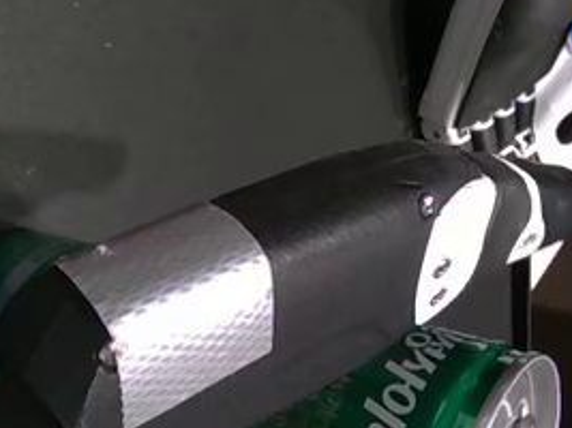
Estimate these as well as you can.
the spot at pixel (153, 58) depth estimate ... 245 millimeters
est. distance the spot at pixel (506, 146) to the spot at pixel (185, 26) ... 231 millimeters
more distant of the spot at pixel (277, 110) / the spot at pixel (148, 65) ... The spot at pixel (277, 110)
